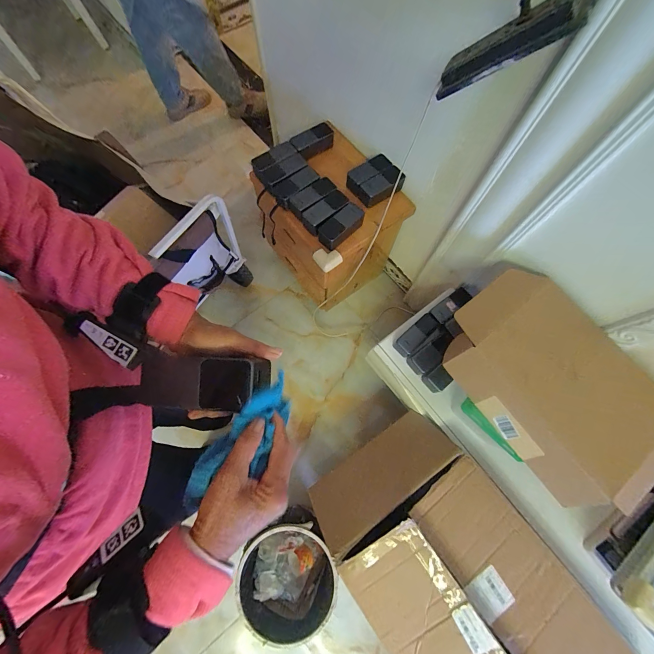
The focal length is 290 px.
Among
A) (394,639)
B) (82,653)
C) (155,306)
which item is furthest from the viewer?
(394,639)

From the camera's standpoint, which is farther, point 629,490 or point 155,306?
point 629,490

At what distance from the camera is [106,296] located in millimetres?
297

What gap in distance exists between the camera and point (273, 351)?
0.324 metres

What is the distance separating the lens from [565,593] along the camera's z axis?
0.622m

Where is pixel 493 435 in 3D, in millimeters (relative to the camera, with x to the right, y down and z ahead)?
(378, 247, 664)

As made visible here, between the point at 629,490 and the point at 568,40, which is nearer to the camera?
the point at 568,40

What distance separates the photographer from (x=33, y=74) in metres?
1.613

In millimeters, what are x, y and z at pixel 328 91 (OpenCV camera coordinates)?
(4, -733, 913)

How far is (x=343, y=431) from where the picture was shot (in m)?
1.065

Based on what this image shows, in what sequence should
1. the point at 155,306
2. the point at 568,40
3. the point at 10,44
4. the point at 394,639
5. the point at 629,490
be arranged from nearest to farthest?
1. the point at 155,306
2. the point at 568,40
3. the point at 629,490
4. the point at 394,639
5. the point at 10,44

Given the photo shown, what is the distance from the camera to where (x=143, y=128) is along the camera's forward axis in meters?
1.811

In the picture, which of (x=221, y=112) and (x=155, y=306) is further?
(x=221, y=112)

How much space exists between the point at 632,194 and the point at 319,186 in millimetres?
665

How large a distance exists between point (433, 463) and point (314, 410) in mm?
487

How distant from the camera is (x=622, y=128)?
414 mm

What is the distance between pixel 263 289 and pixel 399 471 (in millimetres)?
885

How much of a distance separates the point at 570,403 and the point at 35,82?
9.120 ft

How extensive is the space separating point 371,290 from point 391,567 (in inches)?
37.01

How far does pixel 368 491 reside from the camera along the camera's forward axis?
755 millimetres

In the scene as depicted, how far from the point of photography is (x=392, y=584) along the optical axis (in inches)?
24.00

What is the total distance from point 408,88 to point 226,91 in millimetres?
1191

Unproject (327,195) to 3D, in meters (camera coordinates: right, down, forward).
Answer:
(0.001, -0.359, 0.802)
